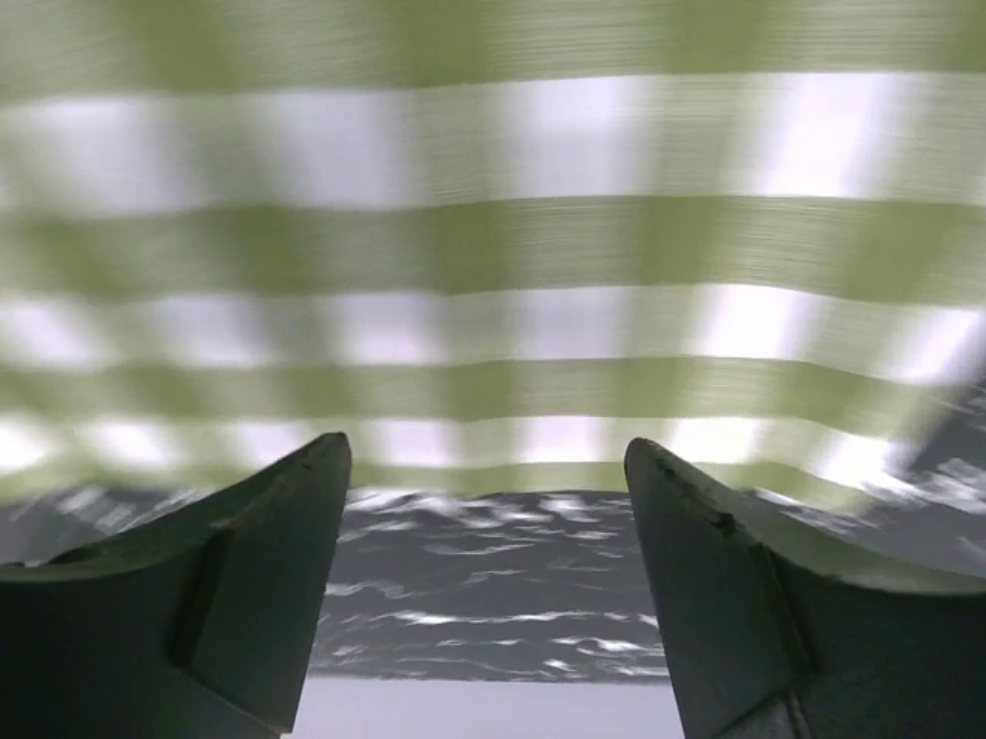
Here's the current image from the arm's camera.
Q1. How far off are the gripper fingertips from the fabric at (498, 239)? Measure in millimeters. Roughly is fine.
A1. 52 mm

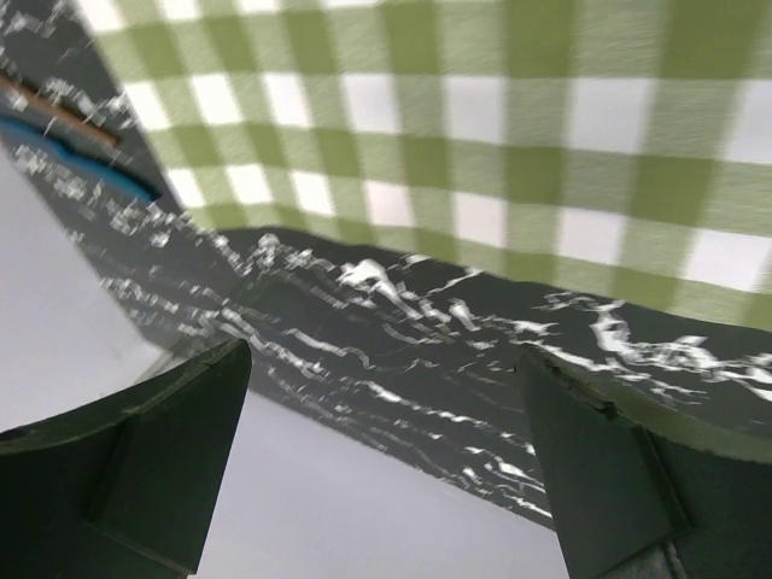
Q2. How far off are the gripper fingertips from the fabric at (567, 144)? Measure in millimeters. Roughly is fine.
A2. 102 mm

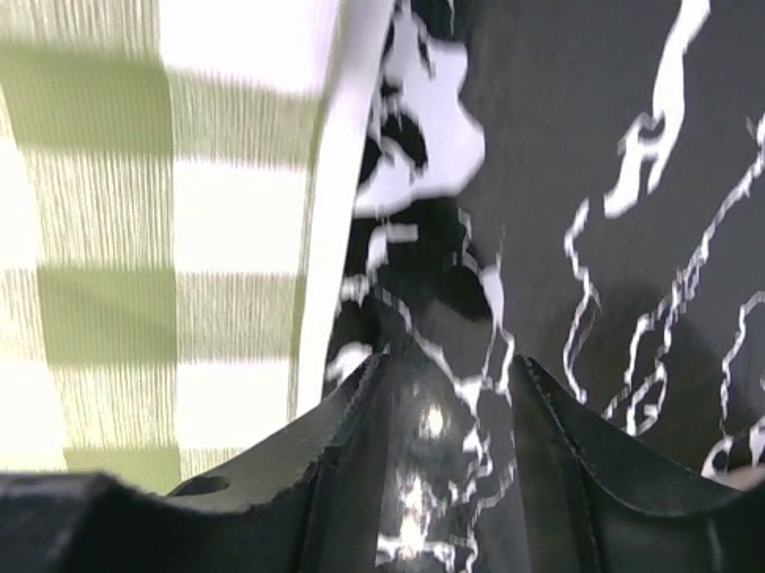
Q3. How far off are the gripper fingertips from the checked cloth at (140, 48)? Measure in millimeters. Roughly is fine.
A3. 92 mm

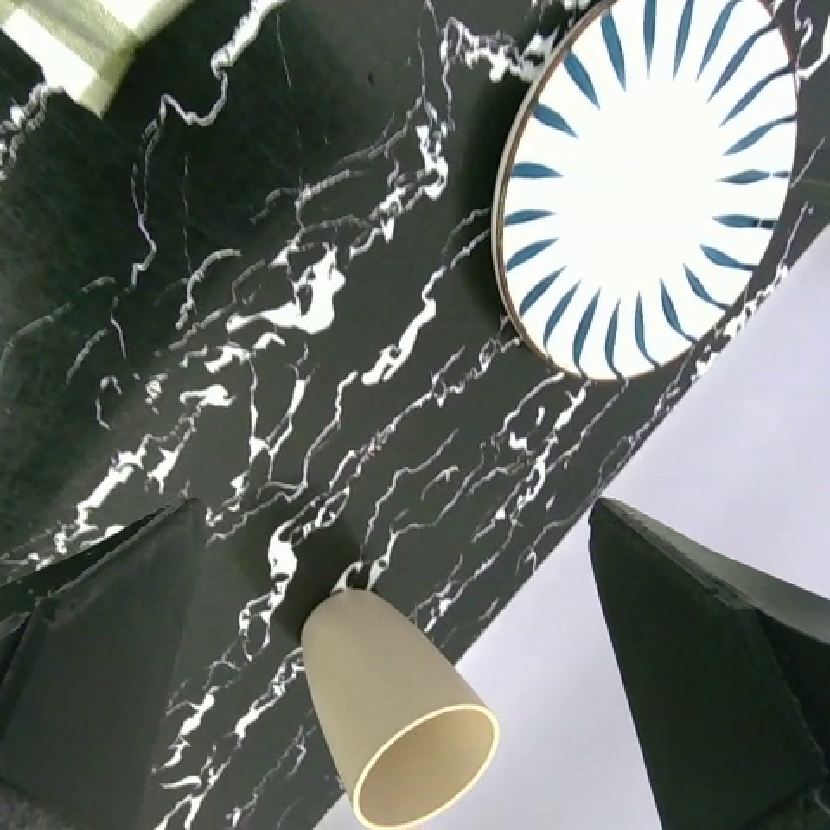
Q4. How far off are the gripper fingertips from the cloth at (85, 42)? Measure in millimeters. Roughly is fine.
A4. 171 mm

